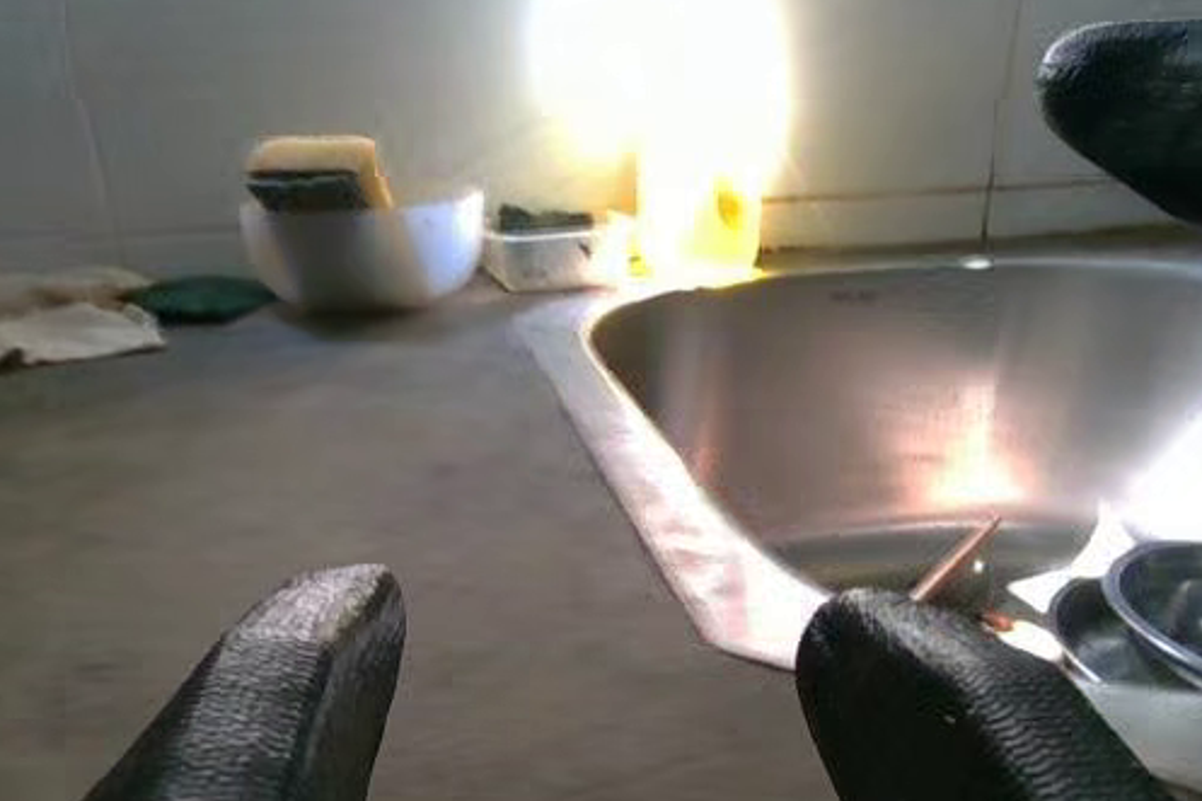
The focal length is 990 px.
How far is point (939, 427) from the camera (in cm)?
66.5
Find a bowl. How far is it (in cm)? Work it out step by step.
Pixel: (380, 272)
Endpoints: (249, 258), (478, 248)
Size in the image = √((478 − 249)² + (258 − 248)²) = 229 px
Actual size ≈ 12.7 cm
Distance = focal length × actual size ÷ size in the image = 990 × 12.7 ÷ 229 = 54.9 cm
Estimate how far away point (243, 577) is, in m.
0.267
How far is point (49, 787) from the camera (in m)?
0.190
